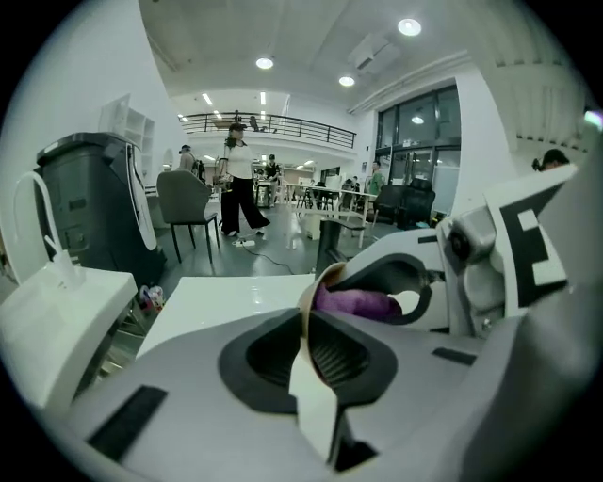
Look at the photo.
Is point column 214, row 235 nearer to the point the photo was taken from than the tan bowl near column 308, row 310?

nope

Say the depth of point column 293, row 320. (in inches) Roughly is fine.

4

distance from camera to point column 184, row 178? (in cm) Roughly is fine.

75

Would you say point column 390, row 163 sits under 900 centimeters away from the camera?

yep

